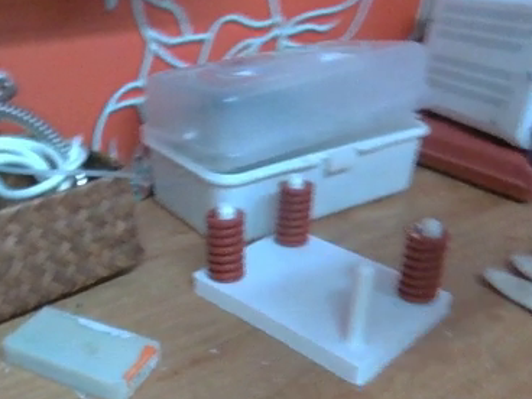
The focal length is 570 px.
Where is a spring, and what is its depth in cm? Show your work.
Position in the image: (425, 239)
Opposite edges: (416, 303), (430, 219)
Span in pixels = sqrt((430 - 416)^2 + (303 - 219)^2) = 85 px
Real span: about 6.2 cm
Depth = focal length * real span / span in pixels = 570 * 6.2 / 85 = 41.6 cm
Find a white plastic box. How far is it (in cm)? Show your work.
Position in the image: (362, 171)
Opposite edges: (153, 186), (412, 172)
Span in pixels = sqrt((412 - 153)^2 + (186 - 172)^2) = 259 px
Real span: about 27.4 cm
Depth = focal length * real span / span in pixels = 570 * 27.4 / 259 = 60.3 cm
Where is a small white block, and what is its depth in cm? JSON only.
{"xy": [291, 294], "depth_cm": 42.4}
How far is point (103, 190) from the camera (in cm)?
41.8
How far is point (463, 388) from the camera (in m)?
0.36
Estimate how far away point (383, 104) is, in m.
0.54
